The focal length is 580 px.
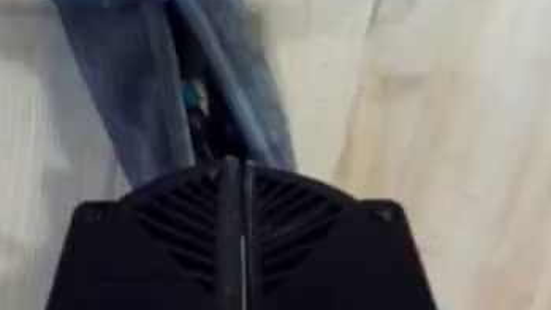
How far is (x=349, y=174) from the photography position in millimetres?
367

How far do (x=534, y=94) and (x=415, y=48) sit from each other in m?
0.095

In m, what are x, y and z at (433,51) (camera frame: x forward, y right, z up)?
(0.359, 0.095, 0.064)

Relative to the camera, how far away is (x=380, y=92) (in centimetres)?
35.7

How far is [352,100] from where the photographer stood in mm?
352

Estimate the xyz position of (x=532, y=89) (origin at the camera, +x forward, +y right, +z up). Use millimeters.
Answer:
(390, 167, 43)

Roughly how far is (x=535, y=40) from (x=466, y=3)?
0.191 feet

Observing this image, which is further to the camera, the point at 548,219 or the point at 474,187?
the point at 548,219

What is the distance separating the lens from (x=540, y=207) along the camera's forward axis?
1.382 feet

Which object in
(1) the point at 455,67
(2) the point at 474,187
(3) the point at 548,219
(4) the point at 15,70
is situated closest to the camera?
(4) the point at 15,70

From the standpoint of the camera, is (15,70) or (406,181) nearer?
(15,70)

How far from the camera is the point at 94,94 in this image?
278mm

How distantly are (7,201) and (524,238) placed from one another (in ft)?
1.127

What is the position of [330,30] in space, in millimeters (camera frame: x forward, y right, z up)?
(335, 31, 72)

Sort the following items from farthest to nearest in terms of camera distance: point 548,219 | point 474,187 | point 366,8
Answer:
point 548,219, point 474,187, point 366,8

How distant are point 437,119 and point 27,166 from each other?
248 millimetres

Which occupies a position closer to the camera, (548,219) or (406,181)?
(406,181)

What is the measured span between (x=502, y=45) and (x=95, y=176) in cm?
26.2

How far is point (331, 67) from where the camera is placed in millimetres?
342

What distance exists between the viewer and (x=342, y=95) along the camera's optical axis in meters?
0.349

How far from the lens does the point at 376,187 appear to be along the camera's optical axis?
376mm

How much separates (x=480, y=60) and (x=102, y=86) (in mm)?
236

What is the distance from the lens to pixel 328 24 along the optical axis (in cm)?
33.3
